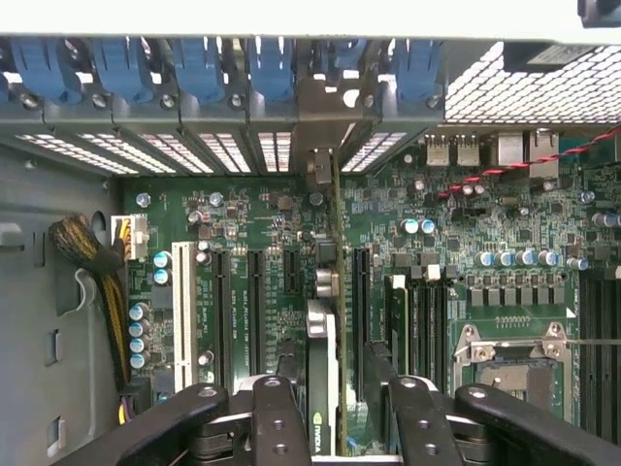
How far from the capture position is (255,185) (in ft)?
0.738

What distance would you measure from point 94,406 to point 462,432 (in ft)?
0.600

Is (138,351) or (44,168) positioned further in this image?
(138,351)

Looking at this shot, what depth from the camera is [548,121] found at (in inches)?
7.68

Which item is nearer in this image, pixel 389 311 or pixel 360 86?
pixel 360 86

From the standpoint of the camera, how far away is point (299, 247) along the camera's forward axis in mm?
226

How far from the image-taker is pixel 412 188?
0.228m

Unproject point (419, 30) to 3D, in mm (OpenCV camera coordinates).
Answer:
(23, -42, 77)

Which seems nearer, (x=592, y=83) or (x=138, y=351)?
(x=592, y=83)

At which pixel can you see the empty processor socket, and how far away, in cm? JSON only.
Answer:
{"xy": [509, 355], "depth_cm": 23.2}

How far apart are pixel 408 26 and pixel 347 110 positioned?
0.042m

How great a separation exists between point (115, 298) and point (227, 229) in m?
0.070

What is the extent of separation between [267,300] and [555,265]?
0.588 ft

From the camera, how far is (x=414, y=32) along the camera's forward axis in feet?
0.254

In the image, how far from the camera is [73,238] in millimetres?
153

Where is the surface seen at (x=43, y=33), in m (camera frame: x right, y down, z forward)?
(-0.052, -0.040, 0.074)

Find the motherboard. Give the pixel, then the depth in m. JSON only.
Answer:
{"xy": [253, 223], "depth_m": 0.225}

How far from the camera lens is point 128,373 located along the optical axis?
0.709 ft

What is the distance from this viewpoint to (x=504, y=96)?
0.158m
